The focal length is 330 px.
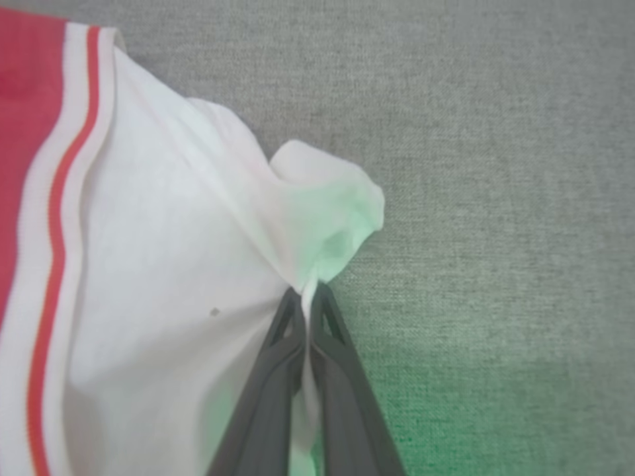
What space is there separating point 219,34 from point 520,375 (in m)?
0.16

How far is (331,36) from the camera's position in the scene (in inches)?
4.98

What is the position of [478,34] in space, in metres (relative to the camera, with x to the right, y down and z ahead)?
(0.064, -0.081, 0.131)

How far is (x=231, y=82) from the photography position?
4.68 inches

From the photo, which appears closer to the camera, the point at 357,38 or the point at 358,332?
the point at 358,332

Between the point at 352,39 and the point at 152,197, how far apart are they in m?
0.10

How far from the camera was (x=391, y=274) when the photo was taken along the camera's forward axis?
0.10 metres

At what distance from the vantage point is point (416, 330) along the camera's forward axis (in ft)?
0.33

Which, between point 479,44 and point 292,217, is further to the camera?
point 479,44

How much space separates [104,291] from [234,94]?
80 millimetres

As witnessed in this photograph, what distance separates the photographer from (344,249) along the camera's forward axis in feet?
0.33

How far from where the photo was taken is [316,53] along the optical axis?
12.4 centimetres

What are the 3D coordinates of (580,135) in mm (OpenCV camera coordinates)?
(95, -37, 120)

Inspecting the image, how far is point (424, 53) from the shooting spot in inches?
4.98

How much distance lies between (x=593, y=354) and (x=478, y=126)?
81 mm

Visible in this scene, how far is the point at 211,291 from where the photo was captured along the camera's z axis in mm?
95

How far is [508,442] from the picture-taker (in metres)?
0.09

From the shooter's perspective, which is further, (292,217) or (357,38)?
(357,38)

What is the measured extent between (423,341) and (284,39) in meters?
0.12

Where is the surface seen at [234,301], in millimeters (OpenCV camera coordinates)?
(-24, 19, 94)

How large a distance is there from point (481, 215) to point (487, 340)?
3.9 cm
